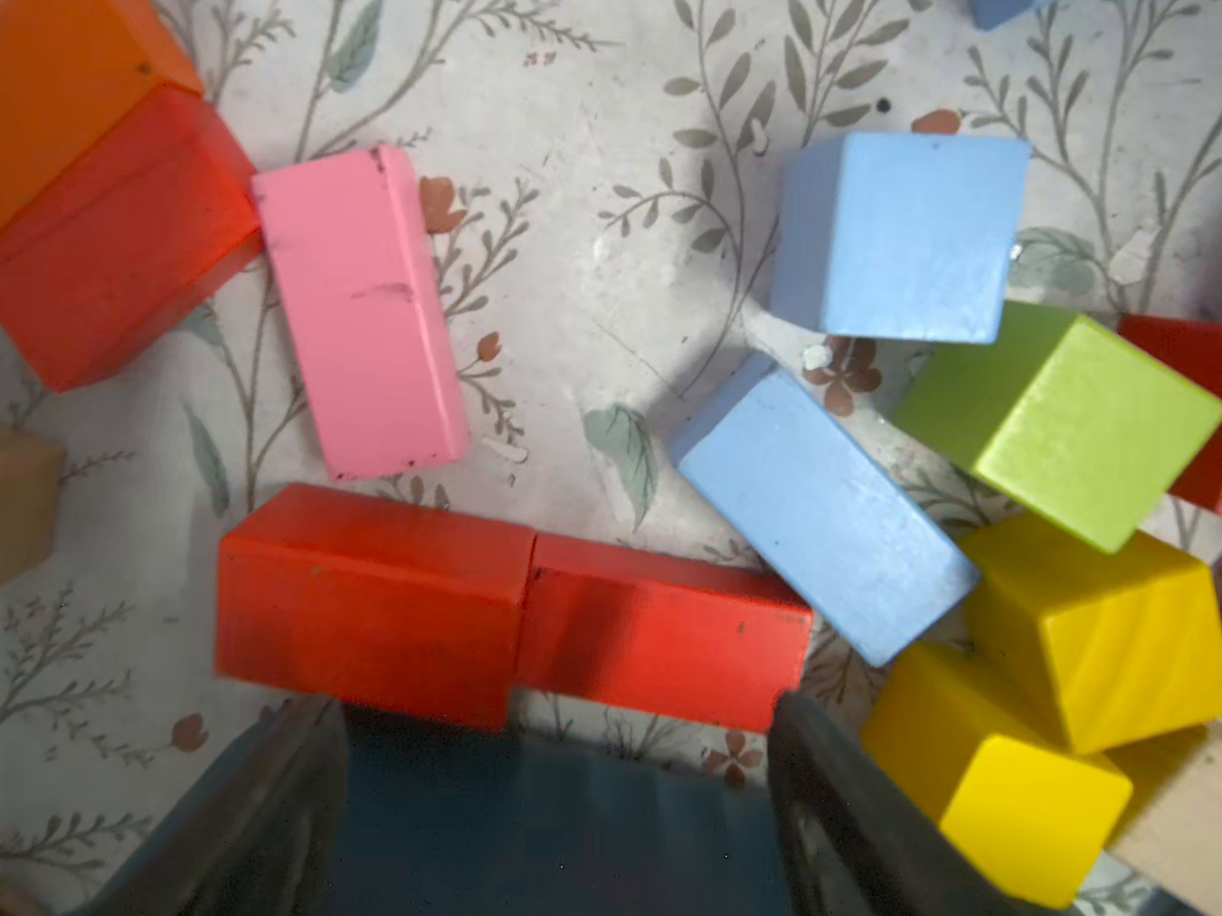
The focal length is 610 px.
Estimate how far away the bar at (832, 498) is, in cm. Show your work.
Physical span ~ 2.7 cm
Edges: (767, 563), (872, 459)
Apparent span = sqrt((872 - 767)**2 + (563 - 459)**2) = 148 px
Depth = focal length * physical span / apparent span = 610 * 2.7 / 148 = 11.1 cm
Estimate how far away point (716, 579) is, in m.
0.127
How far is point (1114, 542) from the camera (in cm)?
10.5
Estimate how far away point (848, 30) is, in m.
0.110
